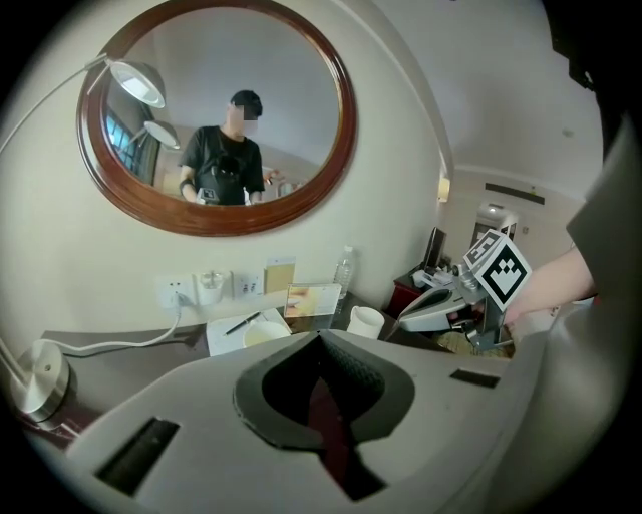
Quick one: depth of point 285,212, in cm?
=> 38.9
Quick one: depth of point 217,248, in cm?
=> 32.7
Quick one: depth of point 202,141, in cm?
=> 23.0
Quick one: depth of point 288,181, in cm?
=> 37.9
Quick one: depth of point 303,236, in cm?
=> 48.0
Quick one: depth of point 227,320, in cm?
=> 35.8
